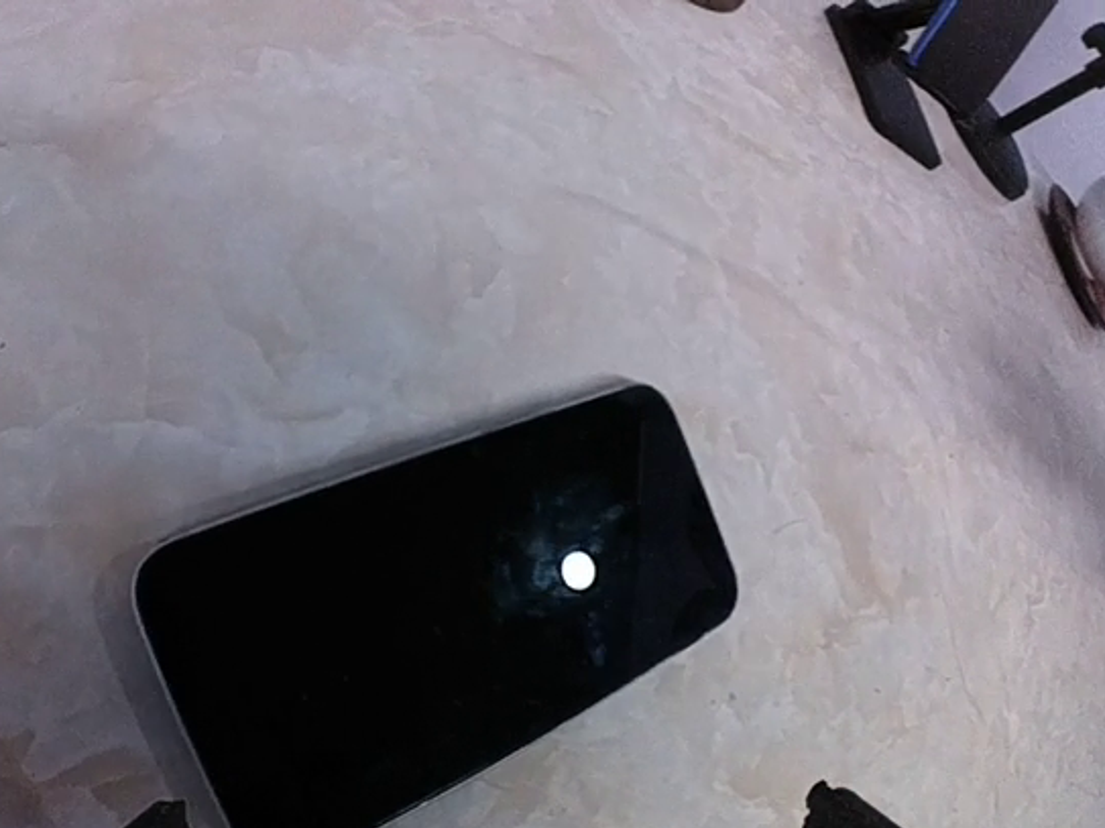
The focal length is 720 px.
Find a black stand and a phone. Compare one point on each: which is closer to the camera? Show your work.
Black stand: pixel (867, 31), depth ≈ 35.3 cm
Phone: pixel (371, 635), depth ≈ 14.5 cm
Compare the depths: 14.5 < 35.3
Closer: phone
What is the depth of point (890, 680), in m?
0.230
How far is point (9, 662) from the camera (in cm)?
11.8
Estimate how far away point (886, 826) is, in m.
0.076
